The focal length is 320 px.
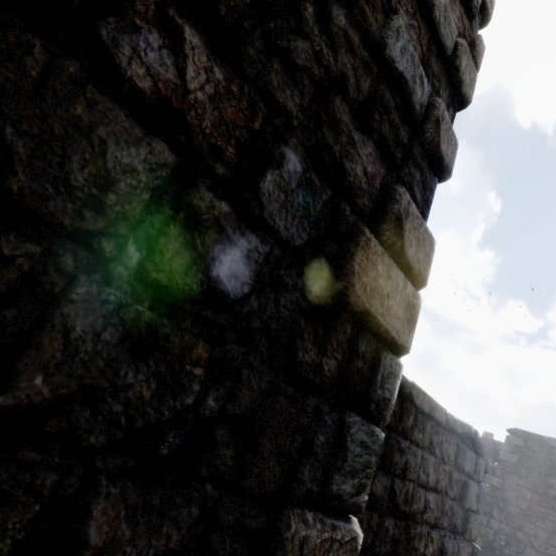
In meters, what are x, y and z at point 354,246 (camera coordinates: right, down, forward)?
(0.34, -0.14, 1.43)

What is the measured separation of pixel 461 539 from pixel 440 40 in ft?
21.8

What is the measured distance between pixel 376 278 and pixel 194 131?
1005mm

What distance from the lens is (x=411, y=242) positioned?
69.2 inches

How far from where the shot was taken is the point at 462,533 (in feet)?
16.7

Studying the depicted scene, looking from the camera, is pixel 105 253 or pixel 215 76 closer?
pixel 105 253

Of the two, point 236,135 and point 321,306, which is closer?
point 236,135

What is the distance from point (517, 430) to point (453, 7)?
62.7 feet

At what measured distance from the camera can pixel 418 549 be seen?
13.5 ft

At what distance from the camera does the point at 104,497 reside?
2.63 ft

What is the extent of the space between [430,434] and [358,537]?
3.69 m

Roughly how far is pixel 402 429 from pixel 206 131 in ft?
13.6

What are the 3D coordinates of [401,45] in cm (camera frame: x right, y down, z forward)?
(70, -132, 179)

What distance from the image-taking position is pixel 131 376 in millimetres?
849

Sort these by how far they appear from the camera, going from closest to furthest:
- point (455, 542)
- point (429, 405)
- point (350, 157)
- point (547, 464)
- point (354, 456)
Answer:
point (354, 456), point (350, 157), point (429, 405), point (455, 542), point (547, 464)

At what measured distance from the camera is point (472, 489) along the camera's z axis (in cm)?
529

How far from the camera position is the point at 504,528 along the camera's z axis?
14.1 metres

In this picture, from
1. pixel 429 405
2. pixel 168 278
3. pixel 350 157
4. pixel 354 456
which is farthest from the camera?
pixel 429 405

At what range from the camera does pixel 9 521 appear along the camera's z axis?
0.68 meters

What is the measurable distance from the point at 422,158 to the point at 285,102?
119 cm

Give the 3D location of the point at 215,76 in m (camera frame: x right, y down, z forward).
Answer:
(-0.20, -0.66, 1.04)

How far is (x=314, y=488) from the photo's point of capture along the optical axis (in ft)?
4.23

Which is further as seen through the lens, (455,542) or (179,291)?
(455,542)
